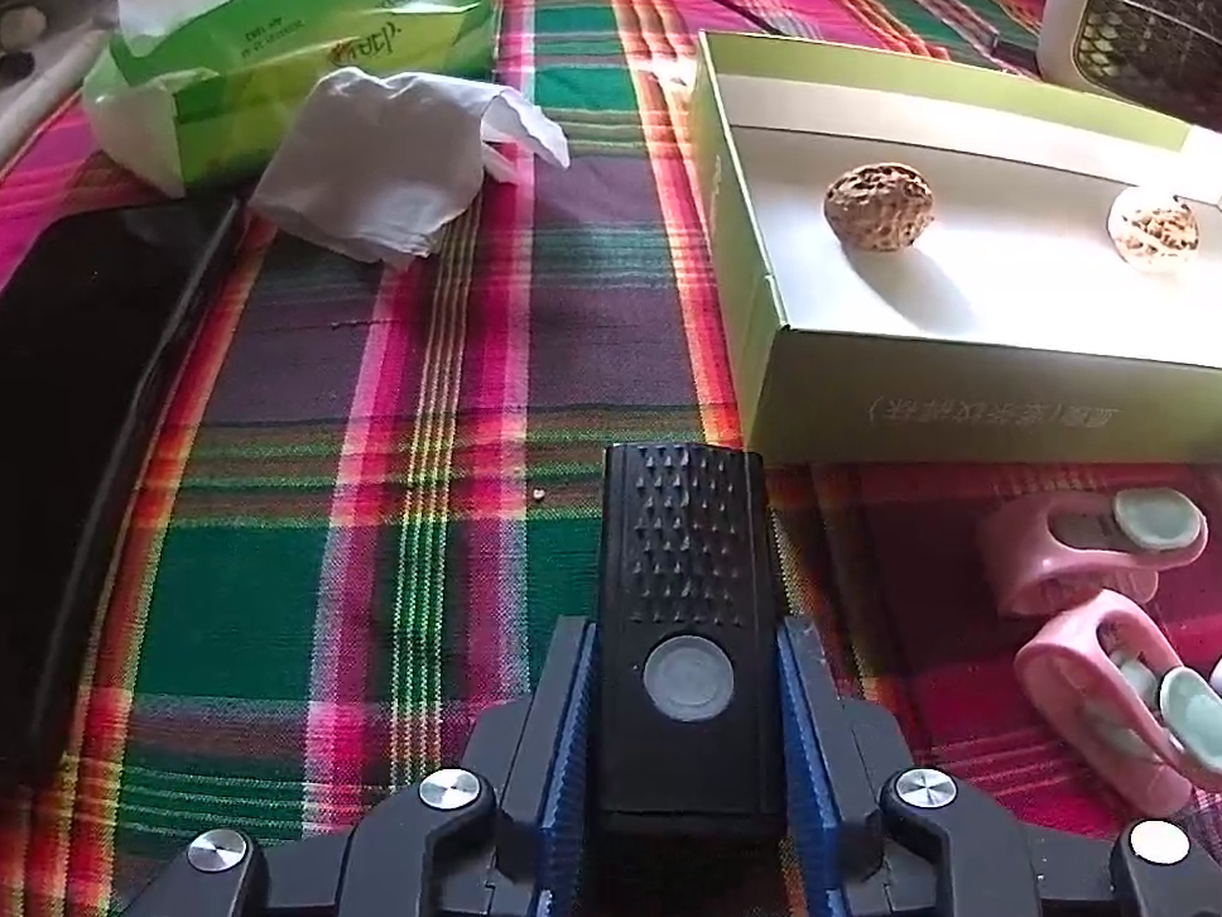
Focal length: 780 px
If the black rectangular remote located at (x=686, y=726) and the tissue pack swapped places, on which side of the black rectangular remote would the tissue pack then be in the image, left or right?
Right
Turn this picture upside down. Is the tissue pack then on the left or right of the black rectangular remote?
Right
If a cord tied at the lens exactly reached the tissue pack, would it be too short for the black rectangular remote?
No
